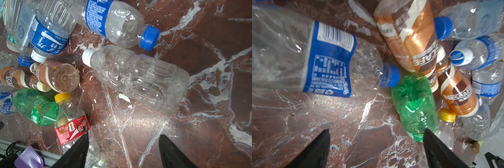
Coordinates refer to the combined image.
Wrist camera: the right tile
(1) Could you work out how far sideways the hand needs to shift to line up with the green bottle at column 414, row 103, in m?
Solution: From here, 0.050m right.
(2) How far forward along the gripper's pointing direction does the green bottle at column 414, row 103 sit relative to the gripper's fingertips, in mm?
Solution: Roughly 50mm ahead of the tips.
